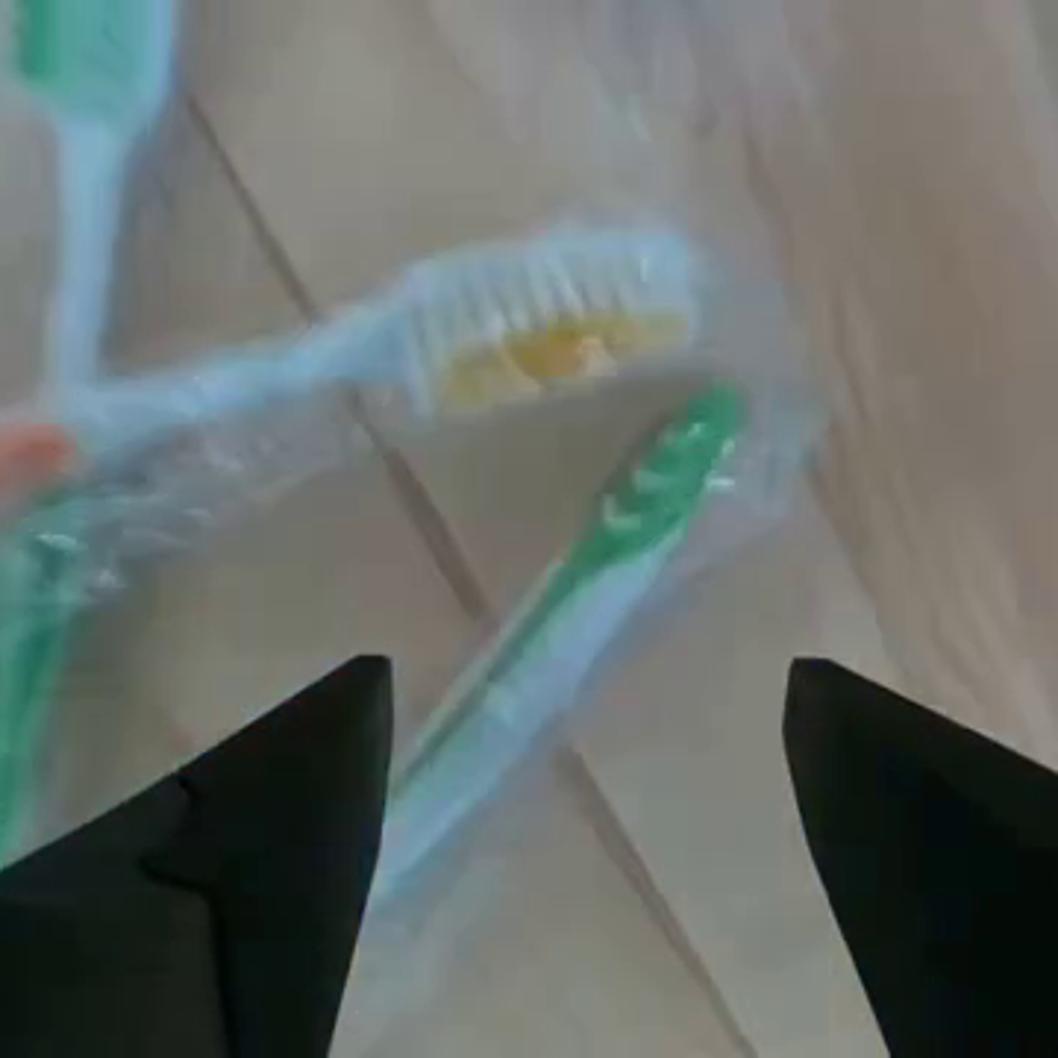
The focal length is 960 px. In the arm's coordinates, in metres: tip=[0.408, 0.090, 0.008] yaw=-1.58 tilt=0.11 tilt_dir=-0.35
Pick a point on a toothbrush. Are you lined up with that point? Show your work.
Toothbrush: at (515, 689)
Spot straight below the gripper: (572, 637)
Gap right in the image ≈ -0.007 m
Gap up in the image ≈ -0.007 m
Image right, in the arm's axes = (cos(yaw), sin(yaw)) = (cos(-1.58), sin(-1.58)) = (-0.009, -1.000)
Image up, in the arm's axes = (-sin(yaw), cos(yaw)) = (1.000, -0.009)
Move = gap right × image right + gap up × image up = -0.007 × (-0.009, -1.000) + (-0.007) × (1.000, -0.009) = (-0.007, 0.007) m
New position = tip + move = (0.408, 0.090) + (-0.007, 0.007) = (0.401, 0.097) m
Distance to move = √((-0.007)² + 0.007²) = 0.010 m
Lined up (within 0.02 m)? 0.010 < 0.02, so yes
